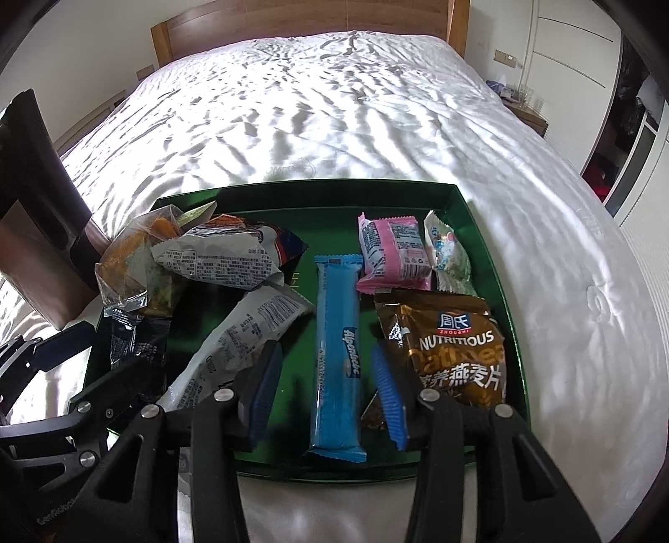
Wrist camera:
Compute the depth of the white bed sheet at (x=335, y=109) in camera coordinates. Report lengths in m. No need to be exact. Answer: It's roughly 0.36 metres from the lens.
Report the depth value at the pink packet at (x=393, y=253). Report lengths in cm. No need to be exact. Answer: Depth: 16 centimetres.
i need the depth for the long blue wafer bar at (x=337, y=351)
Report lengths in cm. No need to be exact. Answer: The camera is 14 centimetres from the long blue wafer bar at (x=337, y=351).
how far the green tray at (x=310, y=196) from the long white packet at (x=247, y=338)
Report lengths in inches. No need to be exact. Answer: Close to 5 inches.
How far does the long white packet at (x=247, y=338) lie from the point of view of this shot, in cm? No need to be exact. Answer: Around 13 centimetres.
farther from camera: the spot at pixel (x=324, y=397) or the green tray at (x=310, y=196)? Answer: The green tray at (x=310, y=196), it's more distant.
